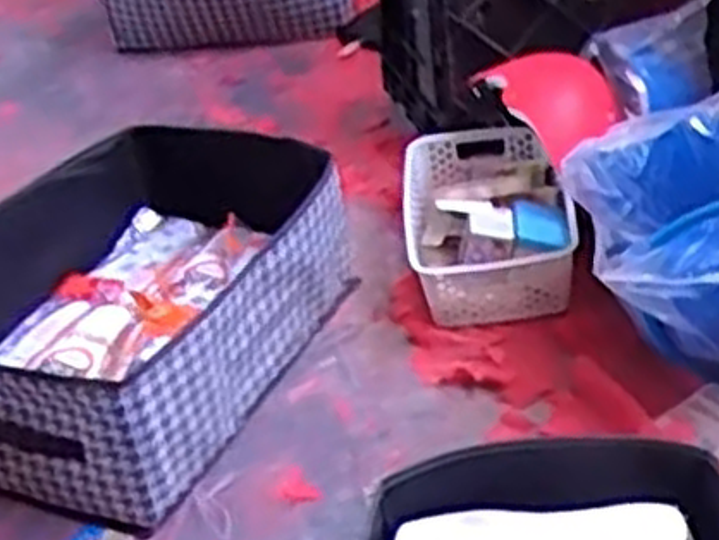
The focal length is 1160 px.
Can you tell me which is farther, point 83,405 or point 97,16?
point 97,16

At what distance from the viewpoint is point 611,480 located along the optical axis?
0.898 metres

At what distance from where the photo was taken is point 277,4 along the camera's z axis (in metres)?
1.865

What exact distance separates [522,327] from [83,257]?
0.556 m

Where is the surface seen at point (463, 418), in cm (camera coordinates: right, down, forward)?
(11.1, 15.9, 124.6)

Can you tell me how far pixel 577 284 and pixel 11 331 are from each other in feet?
2.097

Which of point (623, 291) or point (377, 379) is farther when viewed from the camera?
point (377, 379)

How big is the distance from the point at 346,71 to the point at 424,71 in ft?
1.036

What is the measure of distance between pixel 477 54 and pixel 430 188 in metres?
0.183

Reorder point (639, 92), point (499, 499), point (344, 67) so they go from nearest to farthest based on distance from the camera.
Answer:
point (499, 499) < point (639, 92) < point (344, 67)

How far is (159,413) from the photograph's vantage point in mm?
1106

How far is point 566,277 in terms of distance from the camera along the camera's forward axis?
1283 mm

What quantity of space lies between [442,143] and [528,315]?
288 mm

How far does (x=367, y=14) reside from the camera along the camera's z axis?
200.0 cm

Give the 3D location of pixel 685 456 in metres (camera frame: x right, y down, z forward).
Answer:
(0.254, 0.146, 0.894)

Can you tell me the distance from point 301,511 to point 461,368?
0.239 m

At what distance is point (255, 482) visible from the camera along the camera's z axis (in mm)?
1207

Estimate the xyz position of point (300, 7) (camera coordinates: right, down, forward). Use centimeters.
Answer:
(-9.6, -42.7, 190.2)

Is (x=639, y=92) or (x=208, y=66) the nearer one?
(x=639, y=92)

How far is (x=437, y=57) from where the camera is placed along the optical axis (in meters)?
1.502

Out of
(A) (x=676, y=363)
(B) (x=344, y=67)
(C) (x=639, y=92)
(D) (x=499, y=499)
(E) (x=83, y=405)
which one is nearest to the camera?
(D) (x=499, y=499)

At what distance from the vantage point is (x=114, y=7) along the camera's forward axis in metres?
1.958

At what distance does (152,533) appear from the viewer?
45.86 inches
